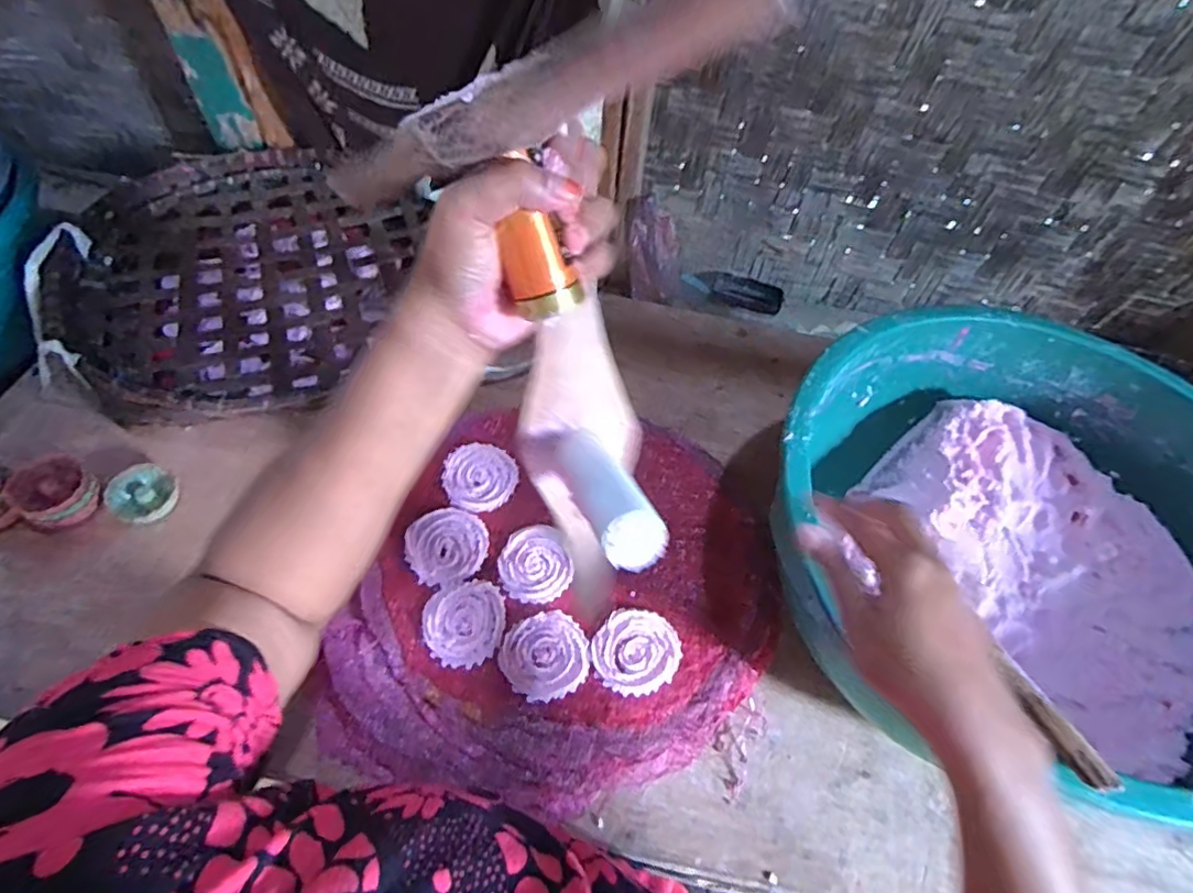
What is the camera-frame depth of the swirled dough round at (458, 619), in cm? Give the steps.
Opposite edges: (467, 581), (467, 669)
Actual span parallel to the image plane ≈ 8.0 cm
Apparent span = 669 − 581 = 88 px
Focal length ≈ 620 px
Depth = focal length × actual span / apparent span = 620 × 8.0 / 88 = 56.4 cm
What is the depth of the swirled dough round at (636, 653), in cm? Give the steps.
Opposite edges: (590, 653), (683, 653)
Actual span parallel to the image plane ≈ 8.4 cm
Apparent span = 683 − 590 = 93 px
Depth = focal length × actual span / apparent span = 620 × 8.4 / 93 = 56.0 cm
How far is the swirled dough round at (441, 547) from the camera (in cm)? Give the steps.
Opposite edges: (403, 547), (488, 547)
Actual span parallel to the image plane ≈ 8.3 cm
Apparent span = 488 − 403 = 85 px
Depth = focal length × actual span / apparent span = 620 × 8.3 / 85 = 60.5 cm
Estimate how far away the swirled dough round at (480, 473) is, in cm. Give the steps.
Opposite edges: (441, 477), (519, 477)
Actual span parallel to the image plane ≈ 8.2 cm
Apparent span = 519 − 441 = 78 px
Depth = focal length × actual span / apparent span = 620 × 8.2 / 78 = 65.2 cm
